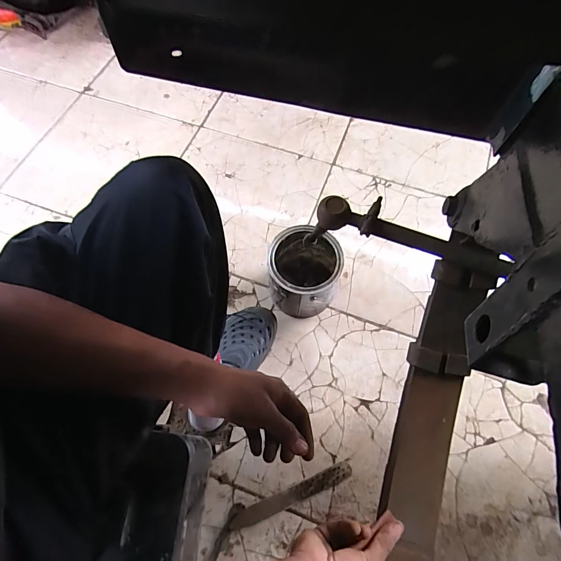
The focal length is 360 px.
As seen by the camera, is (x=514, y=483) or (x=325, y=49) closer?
(x=325, y=49)

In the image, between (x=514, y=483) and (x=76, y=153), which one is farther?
(x=76, y=153)

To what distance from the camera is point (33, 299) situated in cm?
34.1

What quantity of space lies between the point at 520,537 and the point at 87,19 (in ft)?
5.58

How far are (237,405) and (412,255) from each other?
24.99 inches

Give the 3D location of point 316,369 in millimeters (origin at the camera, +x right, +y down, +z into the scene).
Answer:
(78, 190, 764)

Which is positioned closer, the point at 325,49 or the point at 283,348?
the point at 325,49

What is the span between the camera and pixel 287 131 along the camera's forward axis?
3.672 feet

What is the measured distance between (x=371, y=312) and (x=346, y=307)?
0.06 meters

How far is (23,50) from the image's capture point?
1.12 m

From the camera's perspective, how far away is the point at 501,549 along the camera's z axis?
0.63 metres

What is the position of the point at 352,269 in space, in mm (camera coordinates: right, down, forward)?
(177, -27, 872)

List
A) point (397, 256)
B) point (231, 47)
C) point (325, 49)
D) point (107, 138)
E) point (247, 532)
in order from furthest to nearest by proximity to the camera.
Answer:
point (107, 138) → point (397, 256) → point (247, 532) → point (231, 47) → point (325, 49)

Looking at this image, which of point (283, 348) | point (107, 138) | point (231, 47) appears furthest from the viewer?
point (107, 138)

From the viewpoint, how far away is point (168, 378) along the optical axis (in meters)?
0.34

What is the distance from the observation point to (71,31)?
117.7cm

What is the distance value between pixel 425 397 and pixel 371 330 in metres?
0.34

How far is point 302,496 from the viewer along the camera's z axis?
2.102 feet

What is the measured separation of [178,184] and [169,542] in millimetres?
441

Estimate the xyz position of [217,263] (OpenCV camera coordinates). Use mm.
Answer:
(-77, -21, 432)

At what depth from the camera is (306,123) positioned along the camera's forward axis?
1071mm

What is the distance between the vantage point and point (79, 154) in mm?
1008

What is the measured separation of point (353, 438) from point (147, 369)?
51.0 cm
